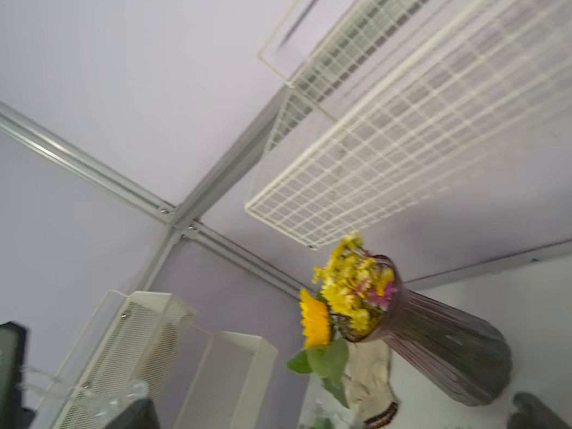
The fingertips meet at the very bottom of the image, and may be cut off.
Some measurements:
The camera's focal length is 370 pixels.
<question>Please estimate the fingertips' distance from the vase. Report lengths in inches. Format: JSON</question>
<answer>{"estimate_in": 15.3}</answer>
